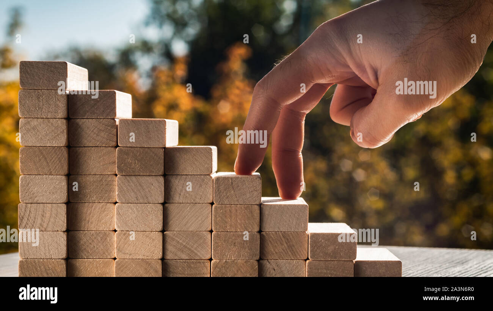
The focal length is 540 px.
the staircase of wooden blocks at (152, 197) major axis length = 8.1 inches
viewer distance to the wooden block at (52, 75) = 11.1 inches
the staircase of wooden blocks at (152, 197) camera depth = 11.0 inches
